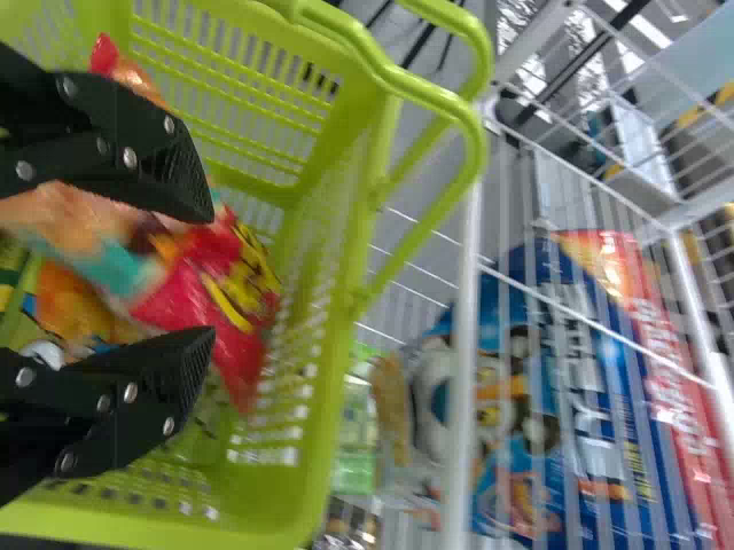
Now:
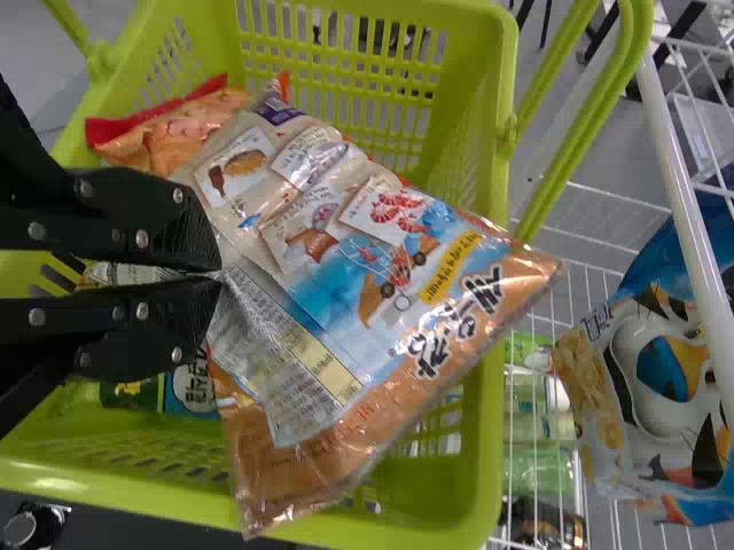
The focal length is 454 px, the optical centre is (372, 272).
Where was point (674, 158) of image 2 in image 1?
[469, 241]
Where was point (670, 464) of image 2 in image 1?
[434, 485]
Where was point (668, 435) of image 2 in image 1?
[440, 461]
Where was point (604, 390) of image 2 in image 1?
[403, 415]
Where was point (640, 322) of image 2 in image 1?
[440, 360]
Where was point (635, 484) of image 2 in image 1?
[410, 498]
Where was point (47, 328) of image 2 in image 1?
on the gripper
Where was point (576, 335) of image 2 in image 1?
[392, 361]
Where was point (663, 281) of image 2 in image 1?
hidden
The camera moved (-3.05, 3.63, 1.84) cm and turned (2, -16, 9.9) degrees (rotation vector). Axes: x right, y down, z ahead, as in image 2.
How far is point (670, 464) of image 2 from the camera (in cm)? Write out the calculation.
Match in image 1: (434, 485)
Lens distortion: small
With the camera's turn undone = (434, 485) rotated by (-2, 16, -9.9) degrees = (617, 499)
Shift in x = 617 - 670 = -53 px
Pixels from centre = 617 - 372 = 245 px
Depth = (focal length * move right - pixels from centre * move ahead) / shift = (454 * (-3.05) - 245 * 1.84) / (-53) = (-1384.7 - 450.8) / (-53) = -1835.5 / (-53) = 34.6 cm
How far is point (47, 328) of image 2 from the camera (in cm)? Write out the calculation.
Match in image 1: it moves with the camera, so can't triangulate
Estimated depth ≈ 10.4 cm
